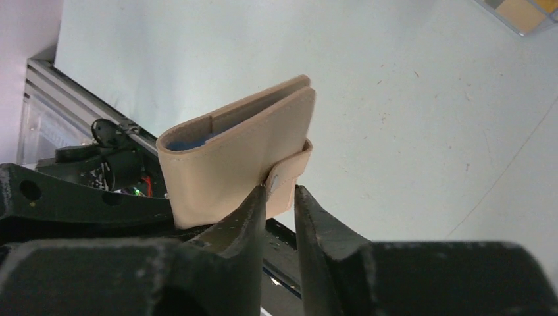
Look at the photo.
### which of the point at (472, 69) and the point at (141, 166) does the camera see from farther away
point at (141, 166)

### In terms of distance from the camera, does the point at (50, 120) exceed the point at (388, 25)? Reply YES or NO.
YES.

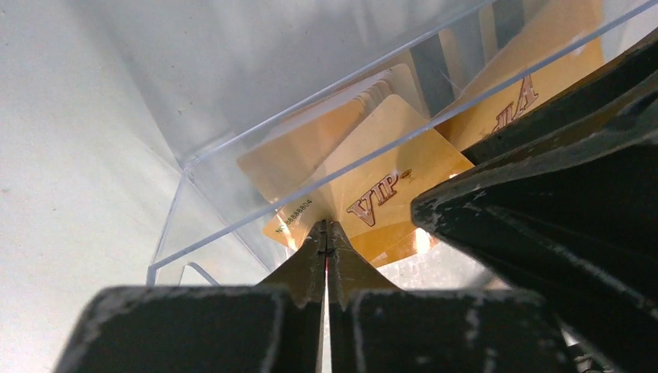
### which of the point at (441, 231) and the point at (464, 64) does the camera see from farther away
point at (464, 64)

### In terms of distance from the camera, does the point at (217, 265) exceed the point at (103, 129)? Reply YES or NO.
YES.

